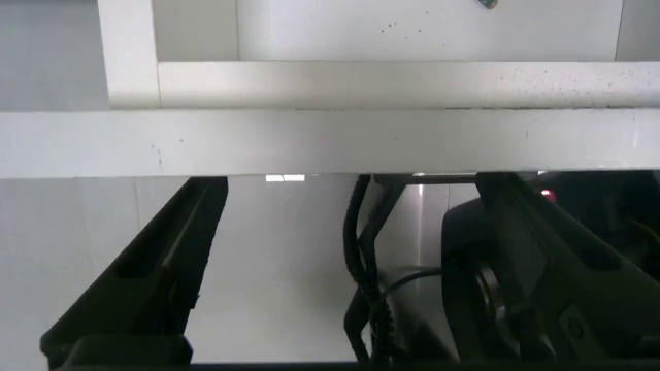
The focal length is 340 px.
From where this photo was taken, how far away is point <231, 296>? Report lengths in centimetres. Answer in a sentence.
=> Point <231, 296> is at a depth of 44.8 cm.
